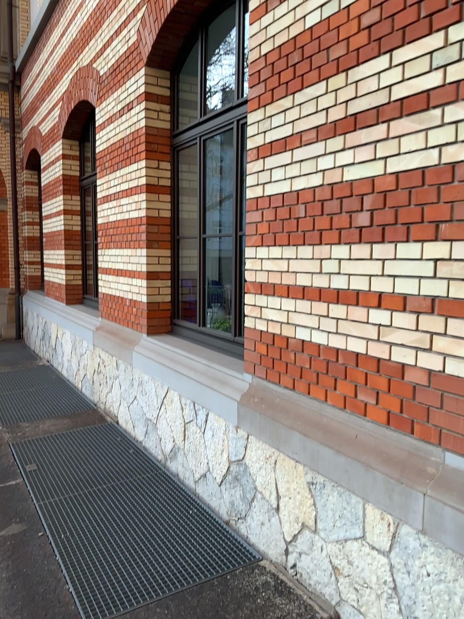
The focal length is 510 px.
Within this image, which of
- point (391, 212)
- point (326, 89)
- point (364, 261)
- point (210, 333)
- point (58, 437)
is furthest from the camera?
point (58, 437)

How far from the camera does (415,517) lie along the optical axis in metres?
1.94

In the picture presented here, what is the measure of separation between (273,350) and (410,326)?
1013 mm

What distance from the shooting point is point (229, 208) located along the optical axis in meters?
3.83

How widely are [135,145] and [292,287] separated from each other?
274 cm

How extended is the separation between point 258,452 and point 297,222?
1304mm

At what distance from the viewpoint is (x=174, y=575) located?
261 centimetres

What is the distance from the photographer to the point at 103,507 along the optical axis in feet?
10.8

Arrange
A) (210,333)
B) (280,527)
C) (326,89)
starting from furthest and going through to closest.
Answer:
(210,333) → (280,527) → (326,89)

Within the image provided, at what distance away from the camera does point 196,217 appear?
14.3 feet

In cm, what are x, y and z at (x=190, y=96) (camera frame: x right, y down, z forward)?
(-34, -176, 438)

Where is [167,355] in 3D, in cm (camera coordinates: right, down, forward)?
(-51, 42, 404)

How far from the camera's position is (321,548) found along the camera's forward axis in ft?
8.02

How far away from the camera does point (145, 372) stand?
4.46 m

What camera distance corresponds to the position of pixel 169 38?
4.32 meters

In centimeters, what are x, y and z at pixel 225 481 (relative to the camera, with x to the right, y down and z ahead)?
(-4, 114, 328)

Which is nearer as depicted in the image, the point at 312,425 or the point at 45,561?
the point at 312,425

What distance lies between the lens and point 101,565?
271 centimetres

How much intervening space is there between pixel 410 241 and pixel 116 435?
347cm

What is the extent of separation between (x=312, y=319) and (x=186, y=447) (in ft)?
5.50

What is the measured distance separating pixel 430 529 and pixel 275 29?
2.52 meters

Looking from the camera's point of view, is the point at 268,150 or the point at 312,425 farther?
the point at 268,150

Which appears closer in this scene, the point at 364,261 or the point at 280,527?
the point at 364,261
